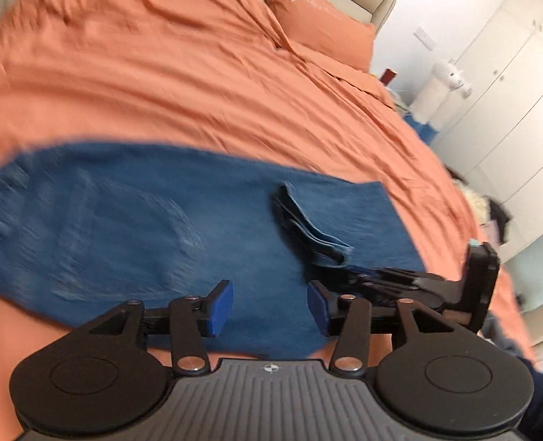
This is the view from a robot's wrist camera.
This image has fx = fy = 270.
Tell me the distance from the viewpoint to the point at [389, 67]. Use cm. about 171.7 cm
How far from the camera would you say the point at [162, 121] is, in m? about 0.374 m
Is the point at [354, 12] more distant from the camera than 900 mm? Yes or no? yes
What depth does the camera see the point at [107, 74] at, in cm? about 36.5 cm
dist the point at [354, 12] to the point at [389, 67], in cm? about 71.7 cm
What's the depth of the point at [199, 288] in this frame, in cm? about 26.3 cm
